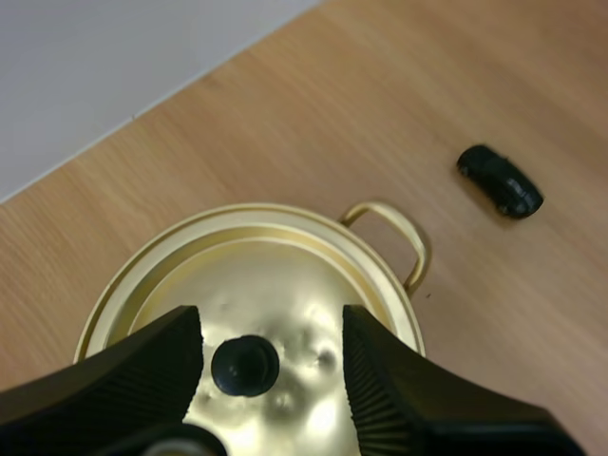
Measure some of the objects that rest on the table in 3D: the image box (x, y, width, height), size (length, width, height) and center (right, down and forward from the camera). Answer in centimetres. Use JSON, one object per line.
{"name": "black toy car", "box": [457, 144, 86, 74], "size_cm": [6.5, 2.8, 2.1], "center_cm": [14.6, -3.4, 27.8]}

